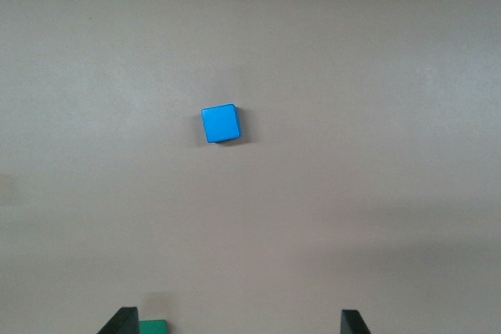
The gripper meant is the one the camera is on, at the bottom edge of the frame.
The approach-axis offset between the TCP and the blue block is 0.357 m.
Aligning the claw with the blue block in the gripper's own frame takes 0.052 m left and 0.121 m up.
